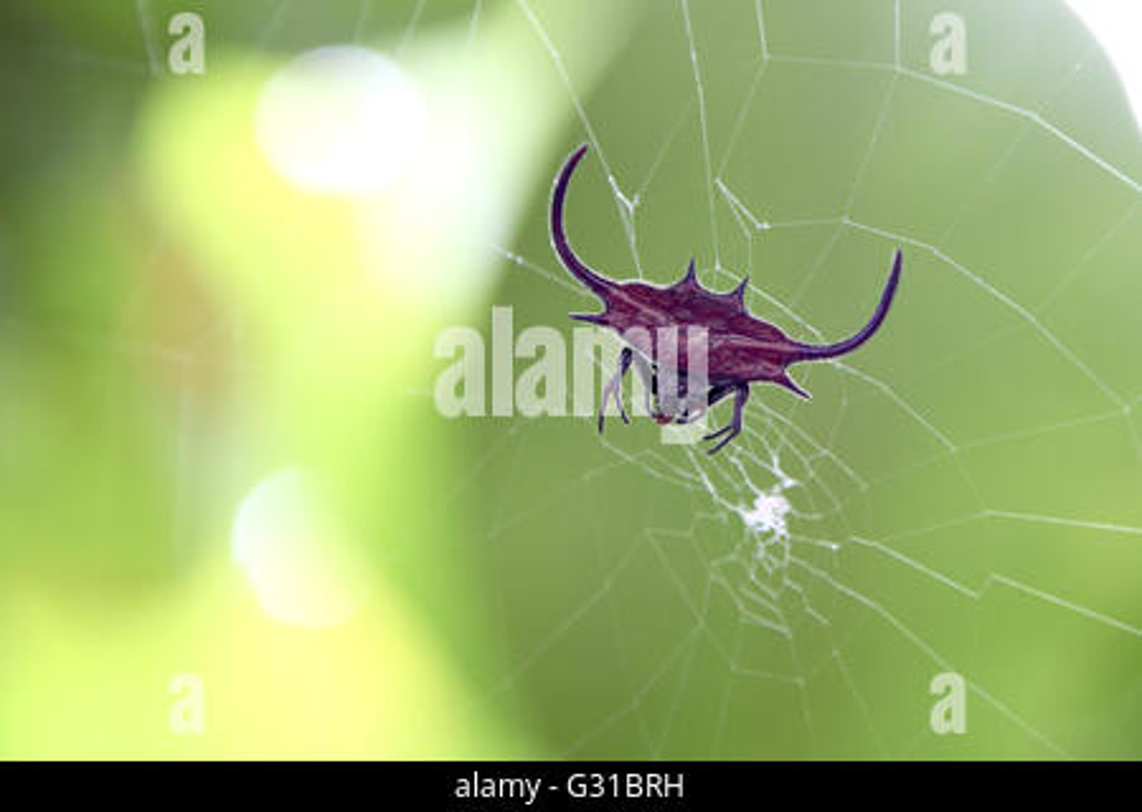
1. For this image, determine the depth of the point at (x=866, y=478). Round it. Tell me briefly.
Approximately 7cm.
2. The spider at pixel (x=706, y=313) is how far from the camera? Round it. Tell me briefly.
Depth: 6cm.
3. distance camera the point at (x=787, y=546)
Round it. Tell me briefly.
Estimated at 7cm.
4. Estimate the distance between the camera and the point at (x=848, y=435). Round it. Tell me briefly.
Approximately 6cm.
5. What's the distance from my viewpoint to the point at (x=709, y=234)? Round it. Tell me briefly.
Close to 6cm.
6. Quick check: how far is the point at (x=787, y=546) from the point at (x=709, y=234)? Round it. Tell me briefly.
roughly 2cm
